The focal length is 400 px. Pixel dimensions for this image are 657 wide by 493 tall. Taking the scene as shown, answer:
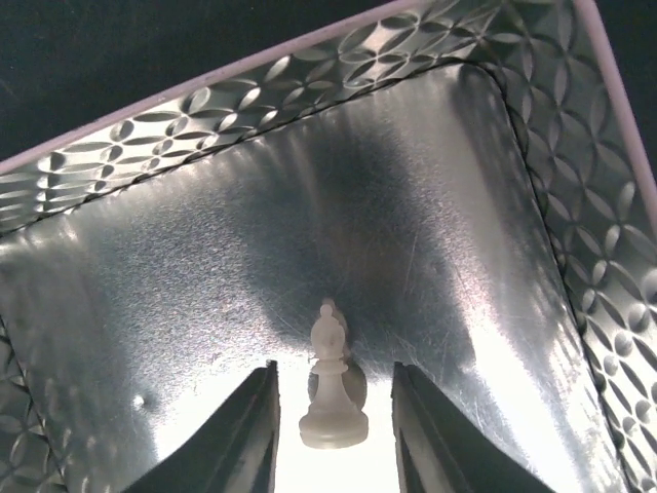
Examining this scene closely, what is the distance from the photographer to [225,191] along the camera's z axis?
0.396ft

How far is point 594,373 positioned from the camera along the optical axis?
0.114 m

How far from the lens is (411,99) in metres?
0.113

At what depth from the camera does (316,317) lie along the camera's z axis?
0.121m

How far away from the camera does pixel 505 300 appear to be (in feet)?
0.379

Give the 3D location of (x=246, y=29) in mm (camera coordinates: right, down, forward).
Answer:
(-23, -65, 119)

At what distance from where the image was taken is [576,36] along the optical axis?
0.072 metres

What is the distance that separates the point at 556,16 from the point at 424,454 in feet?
0.273

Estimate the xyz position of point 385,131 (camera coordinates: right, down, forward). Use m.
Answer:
(0.017, -0.033, 0.115)

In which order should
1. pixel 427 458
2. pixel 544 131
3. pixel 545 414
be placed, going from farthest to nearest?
pixel 545 414
pixel 544 131
pixel 427 458

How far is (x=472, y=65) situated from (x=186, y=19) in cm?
8.6

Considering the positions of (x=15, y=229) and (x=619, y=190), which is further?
(x=15, y=229)

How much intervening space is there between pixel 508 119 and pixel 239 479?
0.108 metres

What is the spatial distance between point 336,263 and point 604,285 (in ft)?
0.222

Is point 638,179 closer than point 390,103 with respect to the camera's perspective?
Yes

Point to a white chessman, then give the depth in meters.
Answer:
[330,406], 0.104 meters

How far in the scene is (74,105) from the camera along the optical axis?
0.126 m

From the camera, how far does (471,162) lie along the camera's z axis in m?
0.113
